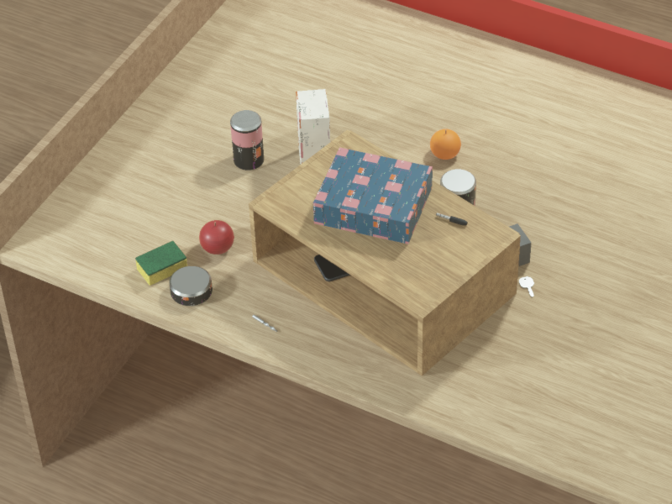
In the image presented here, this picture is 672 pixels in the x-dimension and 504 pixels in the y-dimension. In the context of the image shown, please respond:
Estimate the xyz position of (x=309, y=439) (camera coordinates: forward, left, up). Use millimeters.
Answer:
(4347, 62, -443)

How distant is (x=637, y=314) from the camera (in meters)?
3.64

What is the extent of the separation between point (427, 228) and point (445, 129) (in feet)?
1.37

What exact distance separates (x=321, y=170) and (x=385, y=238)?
0.764ft

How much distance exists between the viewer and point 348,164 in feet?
11.91

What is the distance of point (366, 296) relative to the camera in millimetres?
3673

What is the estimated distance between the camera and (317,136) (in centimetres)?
384.7

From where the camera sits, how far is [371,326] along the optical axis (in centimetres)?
361.9

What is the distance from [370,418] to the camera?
438.6cm

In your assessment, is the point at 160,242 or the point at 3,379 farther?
the point at 3,379

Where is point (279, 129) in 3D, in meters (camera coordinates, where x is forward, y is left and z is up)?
(4.037, 0.124, 0.268)

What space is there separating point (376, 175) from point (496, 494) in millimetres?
982

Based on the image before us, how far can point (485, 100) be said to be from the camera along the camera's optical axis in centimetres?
408.7

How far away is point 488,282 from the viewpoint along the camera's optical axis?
11.683ft

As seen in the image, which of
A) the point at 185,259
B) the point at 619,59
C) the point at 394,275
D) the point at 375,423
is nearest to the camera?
the point at 394,275

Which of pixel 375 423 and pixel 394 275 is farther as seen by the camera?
pixel 375 423

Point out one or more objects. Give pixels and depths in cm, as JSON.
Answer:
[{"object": "can", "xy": [191, 286], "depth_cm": 367.3}]

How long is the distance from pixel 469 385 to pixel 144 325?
1.26 metres
